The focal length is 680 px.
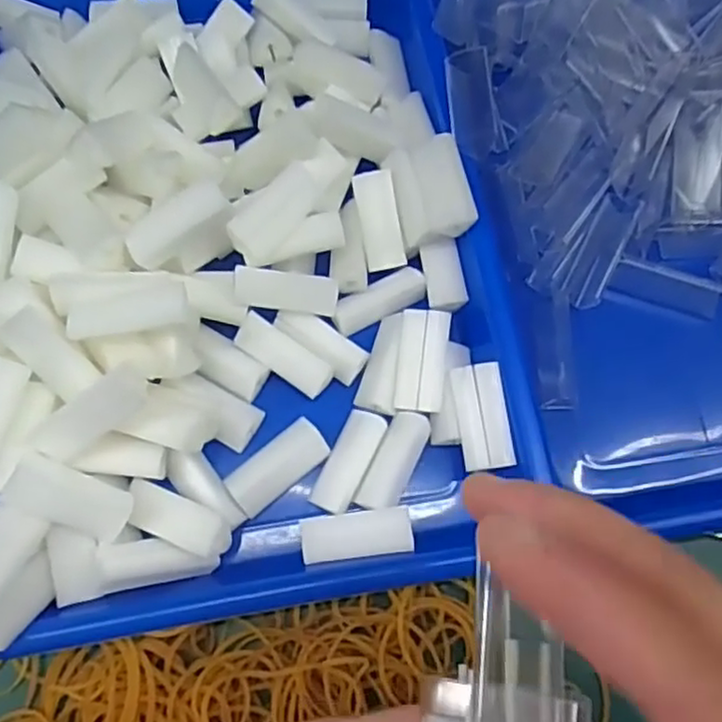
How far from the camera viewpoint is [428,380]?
0.301 meters

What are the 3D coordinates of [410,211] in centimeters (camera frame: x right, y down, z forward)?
(2.3, -6.8, 31.2)

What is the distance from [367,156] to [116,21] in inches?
5.49

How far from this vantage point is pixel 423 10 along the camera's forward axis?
1.161 ft

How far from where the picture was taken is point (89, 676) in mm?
268

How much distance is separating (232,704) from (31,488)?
11.3 centimetres

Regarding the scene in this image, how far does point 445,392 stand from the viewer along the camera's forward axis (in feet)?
0.980

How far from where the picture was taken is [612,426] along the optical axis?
12.46 inches

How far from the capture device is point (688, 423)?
0.323m

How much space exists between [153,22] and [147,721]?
0.318m

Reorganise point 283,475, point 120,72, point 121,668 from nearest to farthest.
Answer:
point 121,668, point 283,475, point 120,72

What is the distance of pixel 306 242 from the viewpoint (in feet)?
1.012

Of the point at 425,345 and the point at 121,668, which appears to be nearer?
the point at 121,668

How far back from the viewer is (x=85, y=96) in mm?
317

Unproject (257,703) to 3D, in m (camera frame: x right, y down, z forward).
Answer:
(-0.041, 0.135, 0.268)

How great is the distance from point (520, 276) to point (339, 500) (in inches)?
5.36

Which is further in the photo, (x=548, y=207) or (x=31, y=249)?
(x=548, y=207)

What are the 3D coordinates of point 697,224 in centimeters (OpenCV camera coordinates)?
(16.3, -6.6, 33.1)

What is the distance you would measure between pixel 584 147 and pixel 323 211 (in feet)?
0.447

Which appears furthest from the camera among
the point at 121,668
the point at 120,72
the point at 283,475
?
the point at 120,72

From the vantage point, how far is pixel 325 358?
1.023ft

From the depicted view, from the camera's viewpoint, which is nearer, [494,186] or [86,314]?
[86,314]

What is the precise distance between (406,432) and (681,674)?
18.7 cm
